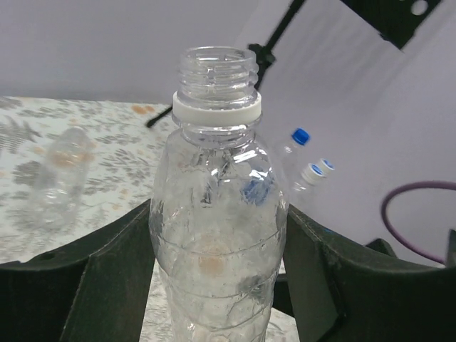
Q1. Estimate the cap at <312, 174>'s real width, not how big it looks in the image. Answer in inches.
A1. Around 1.3 inches

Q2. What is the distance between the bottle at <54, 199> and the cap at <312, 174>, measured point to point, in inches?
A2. Around 16.2 inches

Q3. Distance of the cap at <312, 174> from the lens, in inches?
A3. Around 18.6 inches

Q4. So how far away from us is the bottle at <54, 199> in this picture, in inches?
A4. Around 16.5 inches

